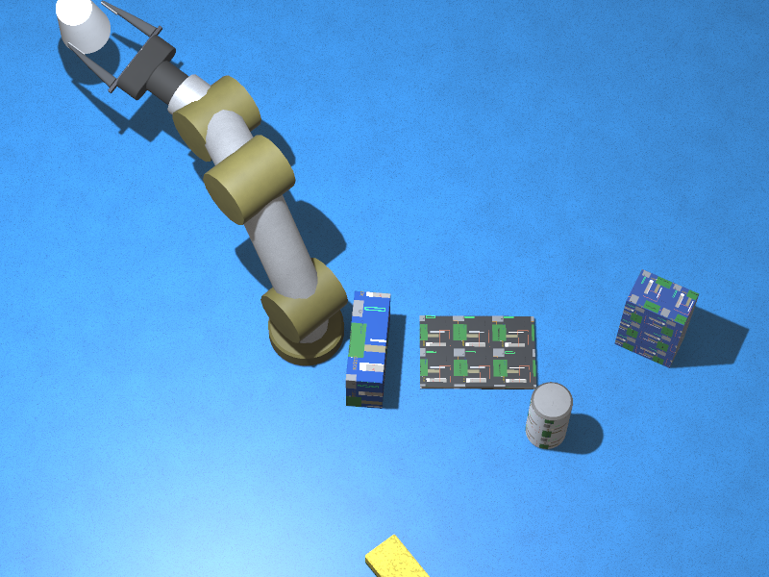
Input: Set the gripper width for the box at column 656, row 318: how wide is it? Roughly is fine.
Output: 0.1 m
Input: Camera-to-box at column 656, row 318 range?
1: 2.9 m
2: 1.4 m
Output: 1
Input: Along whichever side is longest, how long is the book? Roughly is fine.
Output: 0.2 m
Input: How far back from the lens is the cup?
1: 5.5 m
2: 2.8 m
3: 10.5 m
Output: 2
